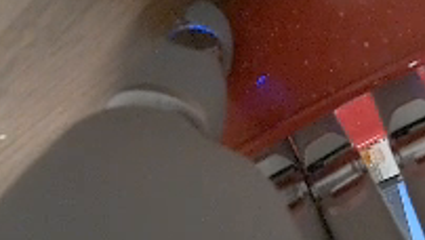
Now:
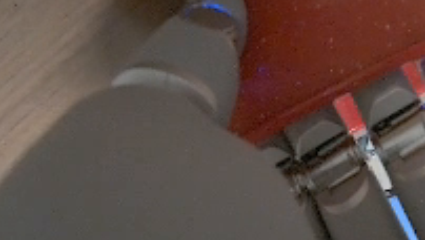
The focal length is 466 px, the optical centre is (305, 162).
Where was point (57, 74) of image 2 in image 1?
[106, 93]
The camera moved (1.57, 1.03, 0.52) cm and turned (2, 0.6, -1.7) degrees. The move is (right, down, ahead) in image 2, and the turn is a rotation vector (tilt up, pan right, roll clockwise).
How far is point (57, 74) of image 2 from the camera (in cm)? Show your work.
In image 1: (106, 93)
Lens distortion: small, but non-square pixels can throw off triangulation
Depth by eye ≈ 18.5 cm
